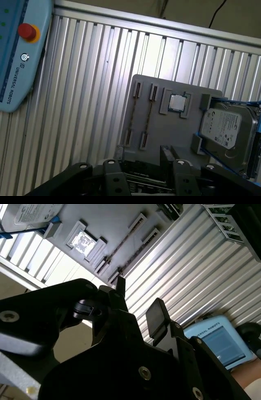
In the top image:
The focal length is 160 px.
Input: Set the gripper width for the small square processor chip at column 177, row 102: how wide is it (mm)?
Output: ~33mm.
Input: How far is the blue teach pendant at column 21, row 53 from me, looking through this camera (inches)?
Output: ~12.9in.
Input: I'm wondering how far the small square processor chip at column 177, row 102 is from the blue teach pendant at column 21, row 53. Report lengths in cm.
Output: ~34.3cm.
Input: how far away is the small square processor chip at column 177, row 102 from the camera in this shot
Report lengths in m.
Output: ~0.348m.
